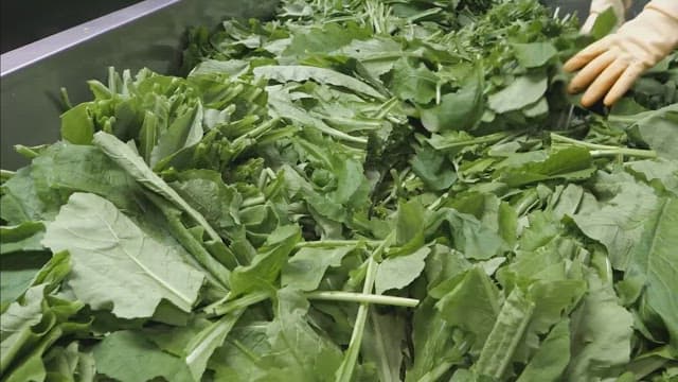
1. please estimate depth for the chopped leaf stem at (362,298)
0.933 m
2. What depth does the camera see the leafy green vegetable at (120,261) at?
0.898 m
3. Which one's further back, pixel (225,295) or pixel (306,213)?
pixel (306,213)
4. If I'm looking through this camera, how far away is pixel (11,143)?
1.006 m
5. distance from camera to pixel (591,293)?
0.936 m
